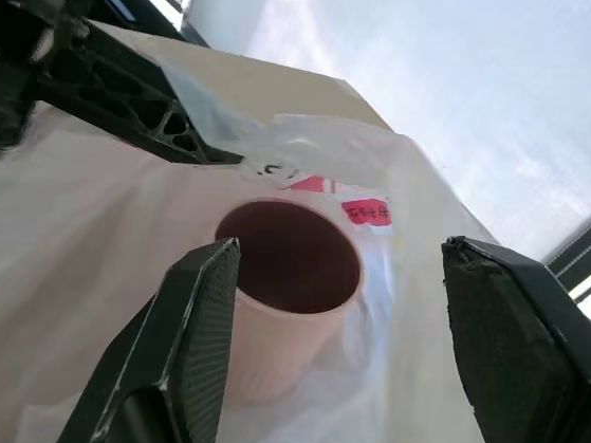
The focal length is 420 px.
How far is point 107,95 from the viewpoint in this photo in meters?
0.135

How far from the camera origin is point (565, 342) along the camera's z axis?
0.196ft

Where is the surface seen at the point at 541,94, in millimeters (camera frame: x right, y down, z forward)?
(392, -202, 650)

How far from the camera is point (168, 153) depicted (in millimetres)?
153

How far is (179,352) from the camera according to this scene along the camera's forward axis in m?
0.062

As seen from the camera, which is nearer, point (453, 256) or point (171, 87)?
point (453, 256)

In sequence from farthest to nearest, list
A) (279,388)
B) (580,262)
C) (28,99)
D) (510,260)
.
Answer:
(580,262) > (279,388) > (28,99) > (510,260)

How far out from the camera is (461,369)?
3.42 inches

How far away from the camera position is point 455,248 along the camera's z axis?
0.092 m

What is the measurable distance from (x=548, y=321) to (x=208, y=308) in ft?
0.180

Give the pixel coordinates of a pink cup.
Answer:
(287,293)

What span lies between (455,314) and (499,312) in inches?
0.88

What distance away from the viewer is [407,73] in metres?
0.798

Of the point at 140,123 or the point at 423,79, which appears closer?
the point at 140,123

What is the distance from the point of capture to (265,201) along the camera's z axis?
0.619ft

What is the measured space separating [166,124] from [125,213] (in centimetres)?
16.3

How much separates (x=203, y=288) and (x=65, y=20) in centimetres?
9.7

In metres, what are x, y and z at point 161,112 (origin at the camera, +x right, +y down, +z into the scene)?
(-0.046, -0.037, 0.143)
